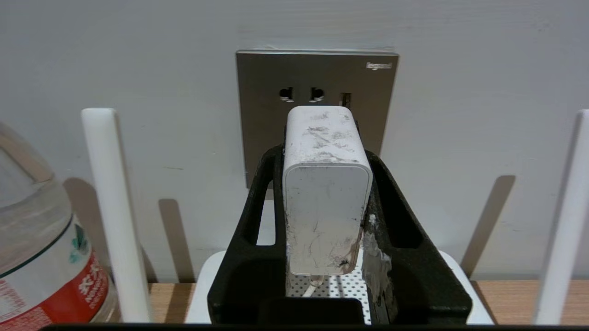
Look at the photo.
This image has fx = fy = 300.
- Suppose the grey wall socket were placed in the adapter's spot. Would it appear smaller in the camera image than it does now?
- No.
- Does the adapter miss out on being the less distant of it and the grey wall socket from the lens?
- No.
